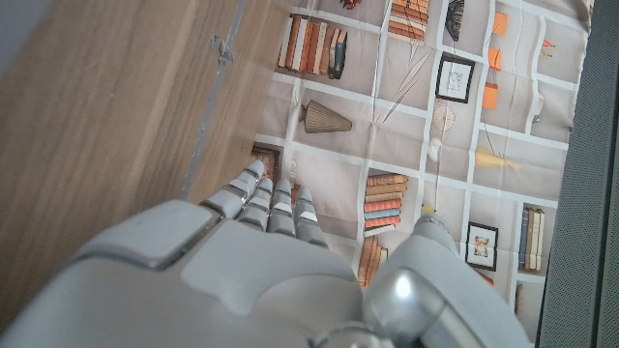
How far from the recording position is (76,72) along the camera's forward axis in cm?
10.2

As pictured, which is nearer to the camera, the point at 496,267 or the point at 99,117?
the point at 99,117

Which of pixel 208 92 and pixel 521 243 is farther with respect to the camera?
pixel 521 243

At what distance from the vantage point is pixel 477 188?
1.888 feet

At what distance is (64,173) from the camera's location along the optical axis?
10.8cm

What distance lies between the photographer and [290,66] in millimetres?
525

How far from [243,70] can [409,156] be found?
43.5 cm

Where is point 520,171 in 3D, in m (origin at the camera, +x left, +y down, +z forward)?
(-0.571, -0.026, 0.591)

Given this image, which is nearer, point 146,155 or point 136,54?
point 136,54

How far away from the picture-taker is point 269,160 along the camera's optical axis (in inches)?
20.01

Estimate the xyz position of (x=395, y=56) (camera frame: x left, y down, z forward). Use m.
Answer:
(-0.211, -0.299, 0.556)

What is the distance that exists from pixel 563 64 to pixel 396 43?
19.79 inches

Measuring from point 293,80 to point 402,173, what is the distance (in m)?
0.35

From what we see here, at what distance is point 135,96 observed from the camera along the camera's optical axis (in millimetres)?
139

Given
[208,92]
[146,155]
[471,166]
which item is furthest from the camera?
[471,166]

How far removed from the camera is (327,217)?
1.692 feet

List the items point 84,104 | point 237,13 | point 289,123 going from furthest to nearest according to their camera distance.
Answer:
point 289,123
point 237,13
point 84,104

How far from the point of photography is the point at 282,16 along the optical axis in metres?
0.47

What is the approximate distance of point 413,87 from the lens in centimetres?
56.0

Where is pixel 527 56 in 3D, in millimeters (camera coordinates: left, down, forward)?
(-598, -323, 600)

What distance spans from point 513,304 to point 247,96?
0.82m

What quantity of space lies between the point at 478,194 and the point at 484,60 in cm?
33.8

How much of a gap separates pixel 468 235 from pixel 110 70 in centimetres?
71.6
